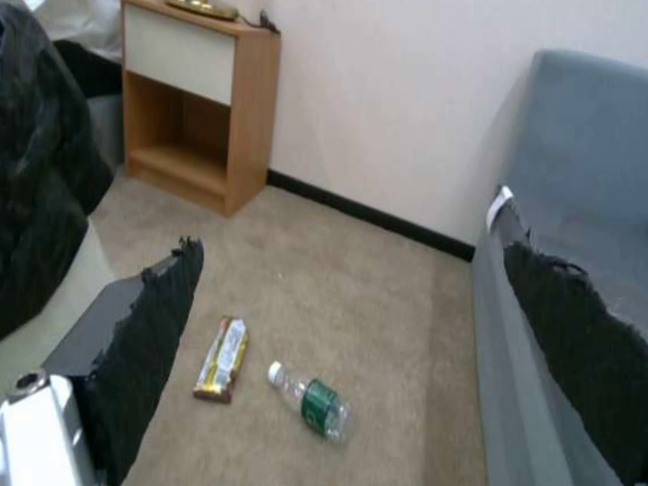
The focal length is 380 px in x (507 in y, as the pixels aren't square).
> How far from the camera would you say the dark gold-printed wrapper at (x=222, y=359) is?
754 millimetres from the camera.
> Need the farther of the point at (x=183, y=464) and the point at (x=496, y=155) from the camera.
The point at (x=496, y=155).
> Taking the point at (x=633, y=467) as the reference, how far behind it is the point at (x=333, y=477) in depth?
The point at (x=333, y=477) is farther by 559 millimetres.
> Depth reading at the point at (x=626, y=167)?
I'd say 988 millimetres.
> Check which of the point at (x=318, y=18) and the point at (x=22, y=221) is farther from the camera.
The point at (x=318, y=18) is deeper.
